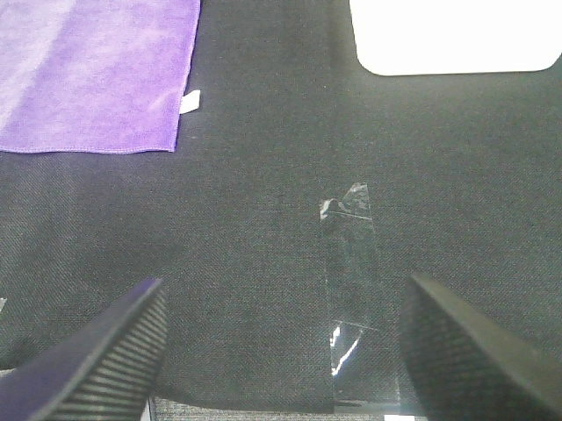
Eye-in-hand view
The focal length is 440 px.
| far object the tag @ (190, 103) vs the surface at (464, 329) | The tag @ (190, 103) |
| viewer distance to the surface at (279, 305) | 32.6 cm |
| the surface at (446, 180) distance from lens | 38.6 cm |
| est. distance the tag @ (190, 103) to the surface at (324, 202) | 17.7 cm |
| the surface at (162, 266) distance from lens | 34.6 cm |
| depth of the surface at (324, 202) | 37.6 cm |
